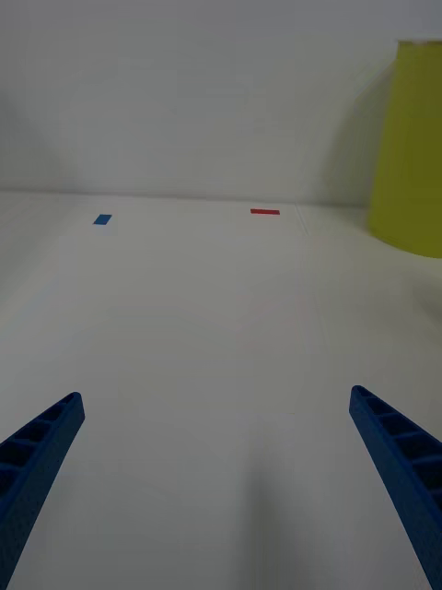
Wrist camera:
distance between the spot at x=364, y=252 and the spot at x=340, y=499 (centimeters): 33.3
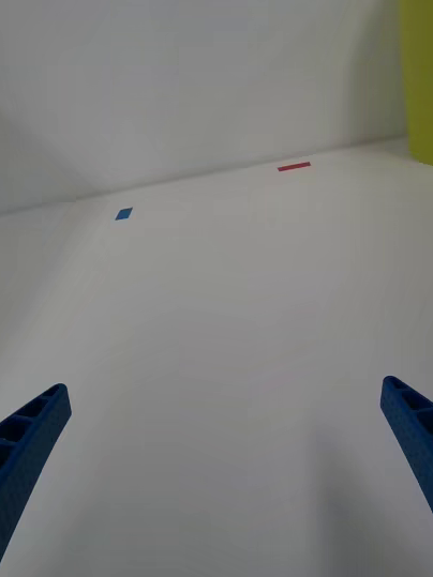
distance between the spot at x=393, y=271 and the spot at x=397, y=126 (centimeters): 36.7
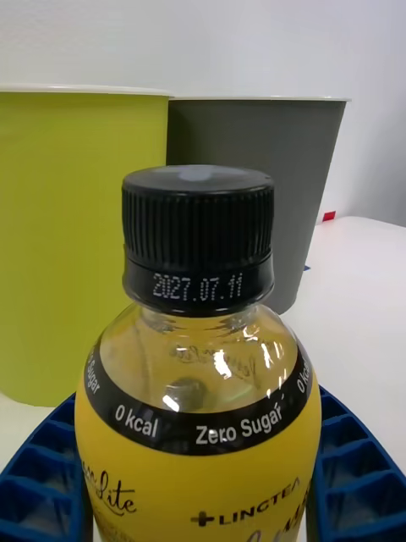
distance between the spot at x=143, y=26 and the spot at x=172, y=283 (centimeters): 39.9
